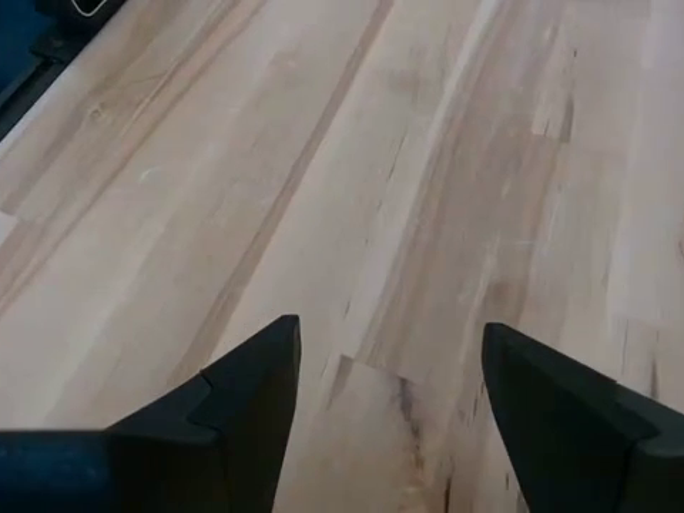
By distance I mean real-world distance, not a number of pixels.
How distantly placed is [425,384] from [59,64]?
240 mm

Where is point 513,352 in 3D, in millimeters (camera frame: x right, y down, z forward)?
(33, 19, 88)

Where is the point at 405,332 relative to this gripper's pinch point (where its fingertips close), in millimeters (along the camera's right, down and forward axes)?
(11, 9, 62)

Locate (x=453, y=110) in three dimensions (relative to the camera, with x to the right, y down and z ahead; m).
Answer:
(0.053, -0.069, 0.217)

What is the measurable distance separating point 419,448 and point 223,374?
0.332 ft

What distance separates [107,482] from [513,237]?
177 mm

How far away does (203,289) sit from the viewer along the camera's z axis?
0.181 metres

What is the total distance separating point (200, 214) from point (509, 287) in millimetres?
130

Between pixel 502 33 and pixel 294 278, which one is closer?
pixel 294 278

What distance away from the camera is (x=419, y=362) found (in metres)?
0.166

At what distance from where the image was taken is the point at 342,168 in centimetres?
20.4

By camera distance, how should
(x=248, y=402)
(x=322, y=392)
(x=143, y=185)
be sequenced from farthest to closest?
1. (x=143, y=185)
2. (x=322, y=392)
3. (x=248, y=402)

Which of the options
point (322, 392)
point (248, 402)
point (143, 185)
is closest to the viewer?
point (248, 402)

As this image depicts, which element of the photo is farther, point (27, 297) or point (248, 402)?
point (27, 297)

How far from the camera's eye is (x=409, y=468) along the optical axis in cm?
15.0

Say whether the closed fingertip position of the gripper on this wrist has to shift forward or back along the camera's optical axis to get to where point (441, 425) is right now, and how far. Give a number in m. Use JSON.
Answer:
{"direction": "forward", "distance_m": 0.047}

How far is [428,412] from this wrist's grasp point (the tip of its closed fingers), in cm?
6.2

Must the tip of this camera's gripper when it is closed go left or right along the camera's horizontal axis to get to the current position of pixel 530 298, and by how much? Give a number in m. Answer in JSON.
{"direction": "right", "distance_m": 0.060}

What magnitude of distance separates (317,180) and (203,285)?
0.066 metres

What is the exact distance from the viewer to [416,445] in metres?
0.153

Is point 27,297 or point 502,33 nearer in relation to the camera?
point 27,297

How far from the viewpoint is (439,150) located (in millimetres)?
207

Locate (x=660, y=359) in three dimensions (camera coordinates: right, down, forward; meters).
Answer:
(0.116, 0.038, 0.163)

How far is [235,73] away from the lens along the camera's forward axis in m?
0.232

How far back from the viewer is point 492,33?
239mm

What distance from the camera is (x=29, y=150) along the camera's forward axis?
0.214 metres
